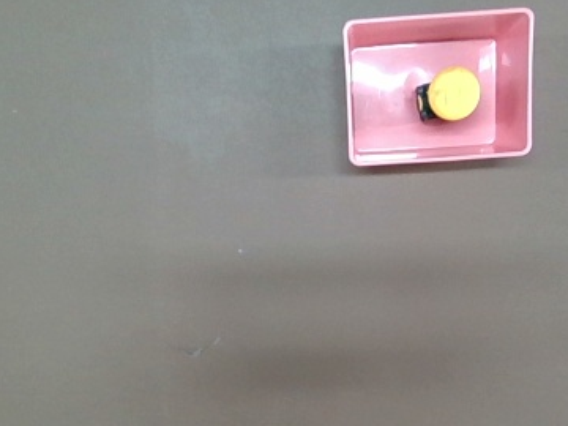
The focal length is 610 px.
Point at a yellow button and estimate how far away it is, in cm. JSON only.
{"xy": [452, 93], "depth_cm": 45.9}
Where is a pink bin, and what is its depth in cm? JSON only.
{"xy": [393, 54], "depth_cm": 52.9}
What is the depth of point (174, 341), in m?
0.59
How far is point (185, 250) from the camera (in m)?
0.57
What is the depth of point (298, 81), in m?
0.54
